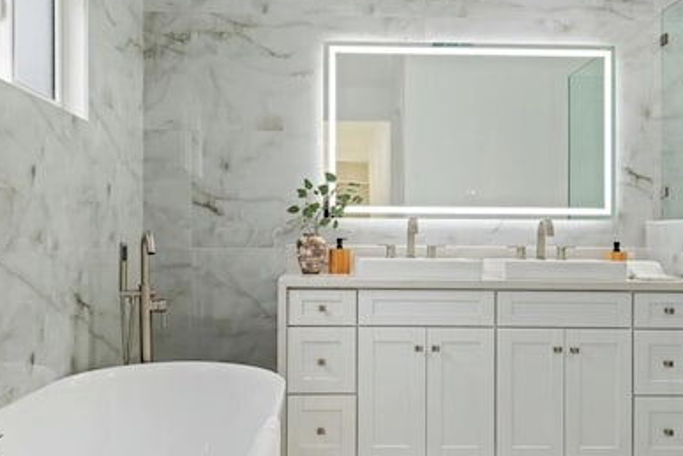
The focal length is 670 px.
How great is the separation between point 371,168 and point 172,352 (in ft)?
4.48

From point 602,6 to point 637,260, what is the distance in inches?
50.8

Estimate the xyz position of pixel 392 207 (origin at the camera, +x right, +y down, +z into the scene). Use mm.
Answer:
(256, -102, 3385)

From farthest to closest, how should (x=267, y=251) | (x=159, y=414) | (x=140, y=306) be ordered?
(x=267, y=251) → (x=140, y=306) → (x=159, y=414)

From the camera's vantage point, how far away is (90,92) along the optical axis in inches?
103

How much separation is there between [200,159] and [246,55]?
1.88ft

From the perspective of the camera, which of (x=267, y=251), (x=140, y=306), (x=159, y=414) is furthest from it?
(x=267, y=251)

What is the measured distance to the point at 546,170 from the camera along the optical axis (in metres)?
3.44

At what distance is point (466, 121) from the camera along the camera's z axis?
341 centimetres

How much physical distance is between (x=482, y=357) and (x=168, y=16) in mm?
2234

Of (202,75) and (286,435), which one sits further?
(202,75)

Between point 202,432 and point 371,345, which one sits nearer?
point 202,432

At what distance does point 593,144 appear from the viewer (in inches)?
136

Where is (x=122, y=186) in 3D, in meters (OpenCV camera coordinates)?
(-0.99, -0.19, 2.99)

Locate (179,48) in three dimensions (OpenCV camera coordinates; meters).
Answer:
(-0.82, -0.90, 3.34)

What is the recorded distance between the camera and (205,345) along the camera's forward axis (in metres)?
3.32

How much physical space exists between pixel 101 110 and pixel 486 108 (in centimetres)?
186

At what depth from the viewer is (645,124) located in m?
3.45

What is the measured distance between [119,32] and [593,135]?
7.74 ft

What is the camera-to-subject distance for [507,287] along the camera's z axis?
9.41ft

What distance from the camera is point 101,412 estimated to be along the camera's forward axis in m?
2.12

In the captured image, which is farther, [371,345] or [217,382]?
[371,345]

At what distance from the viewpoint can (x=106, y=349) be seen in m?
2.71
